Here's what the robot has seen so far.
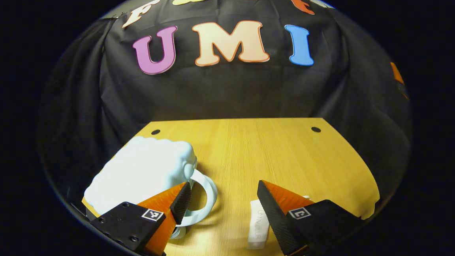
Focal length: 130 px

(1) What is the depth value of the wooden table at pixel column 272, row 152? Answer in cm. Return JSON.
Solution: {"answer_cm": 41.3}
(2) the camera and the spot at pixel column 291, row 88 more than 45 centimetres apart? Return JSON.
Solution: {"answer": true}
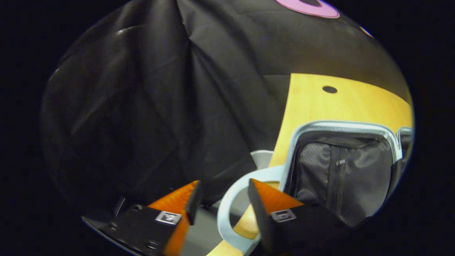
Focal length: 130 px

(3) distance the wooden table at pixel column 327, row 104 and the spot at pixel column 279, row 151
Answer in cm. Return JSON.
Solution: {"answer_cm": 21.6}
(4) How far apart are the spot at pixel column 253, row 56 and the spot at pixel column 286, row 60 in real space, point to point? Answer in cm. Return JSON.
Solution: {"answer_cm": 14.0}
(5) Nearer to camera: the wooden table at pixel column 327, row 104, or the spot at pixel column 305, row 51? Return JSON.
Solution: {"answer": "wooden table at pixel column 327, row 104"}
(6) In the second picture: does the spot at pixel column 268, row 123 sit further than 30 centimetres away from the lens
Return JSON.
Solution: {"answer": true}
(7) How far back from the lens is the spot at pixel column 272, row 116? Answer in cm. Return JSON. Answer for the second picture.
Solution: {"answer_cm": 63.6}
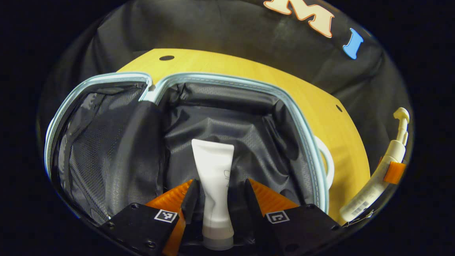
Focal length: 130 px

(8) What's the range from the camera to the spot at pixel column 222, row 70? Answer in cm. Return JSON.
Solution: {"answer_cm": 36.5}
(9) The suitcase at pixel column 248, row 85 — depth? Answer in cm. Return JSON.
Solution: {"answer_cm": 19.9}
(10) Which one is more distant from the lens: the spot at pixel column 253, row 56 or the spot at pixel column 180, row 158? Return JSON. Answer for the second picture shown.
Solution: {"answer": "spot at pixel column 180, row 158"}
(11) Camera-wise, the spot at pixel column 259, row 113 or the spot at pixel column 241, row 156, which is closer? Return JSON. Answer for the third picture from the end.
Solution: {"answer": "spot at pixel column 241, row 156"}
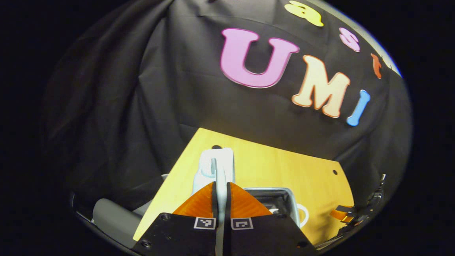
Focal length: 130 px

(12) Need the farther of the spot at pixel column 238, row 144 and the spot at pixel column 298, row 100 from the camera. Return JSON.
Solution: {"answer": "spot at pixel column 238, row 144"}
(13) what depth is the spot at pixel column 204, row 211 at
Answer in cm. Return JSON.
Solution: {"answer_cm": 7.9}
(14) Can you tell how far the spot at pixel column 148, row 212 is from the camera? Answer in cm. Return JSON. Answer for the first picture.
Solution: {"answer_cm": 6.1}
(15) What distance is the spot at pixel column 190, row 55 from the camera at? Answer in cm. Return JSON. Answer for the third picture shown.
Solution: {"answer_cm": 39.9}
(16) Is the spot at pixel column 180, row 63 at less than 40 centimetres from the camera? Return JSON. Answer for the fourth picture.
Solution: {"answer": false}
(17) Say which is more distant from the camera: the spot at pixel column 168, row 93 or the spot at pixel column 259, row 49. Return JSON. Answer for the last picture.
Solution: {"answer": "spot at pixel column 168, row 93"}
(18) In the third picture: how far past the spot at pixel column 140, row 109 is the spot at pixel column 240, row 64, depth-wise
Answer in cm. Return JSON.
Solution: {"answer_cm": 31.0}
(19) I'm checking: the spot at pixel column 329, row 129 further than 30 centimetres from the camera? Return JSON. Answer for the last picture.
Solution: {"answer": true}
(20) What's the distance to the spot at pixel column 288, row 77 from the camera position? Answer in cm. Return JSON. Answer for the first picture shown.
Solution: {"answer_cm": 54.1}
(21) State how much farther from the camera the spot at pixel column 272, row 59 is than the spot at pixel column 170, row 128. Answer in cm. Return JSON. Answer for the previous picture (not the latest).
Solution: {"answer_cm": 29.4}
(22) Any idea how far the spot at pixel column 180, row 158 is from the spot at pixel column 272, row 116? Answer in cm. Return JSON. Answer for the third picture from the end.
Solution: {"answer_cm": 55.4}
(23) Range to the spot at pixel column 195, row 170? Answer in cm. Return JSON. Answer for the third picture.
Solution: {"answer_cm": 16.4}
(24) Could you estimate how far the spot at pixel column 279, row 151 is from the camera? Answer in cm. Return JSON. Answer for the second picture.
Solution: {"answer_cm": 27.0}
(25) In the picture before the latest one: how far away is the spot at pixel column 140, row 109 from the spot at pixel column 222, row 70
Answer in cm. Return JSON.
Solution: {"answer_cm": 31.9}
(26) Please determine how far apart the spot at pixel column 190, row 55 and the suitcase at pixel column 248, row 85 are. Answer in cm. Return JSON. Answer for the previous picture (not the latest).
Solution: {"answer_cm": 35.5}
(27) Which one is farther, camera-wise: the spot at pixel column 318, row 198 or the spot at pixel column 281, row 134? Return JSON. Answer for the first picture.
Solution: {"answer": "spot at pixel column 281, row 134"}
